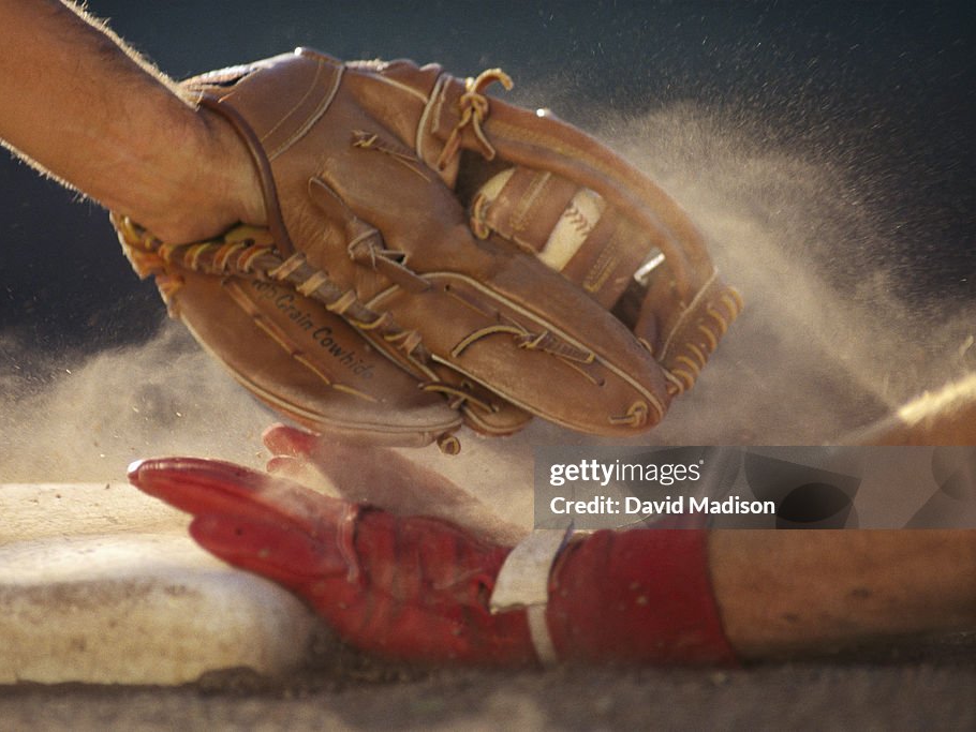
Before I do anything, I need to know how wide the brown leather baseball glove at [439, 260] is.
approximately 6.8 inches
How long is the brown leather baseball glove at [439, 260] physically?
approximately 11.0 inches
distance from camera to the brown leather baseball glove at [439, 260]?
approximately 29.9 inches
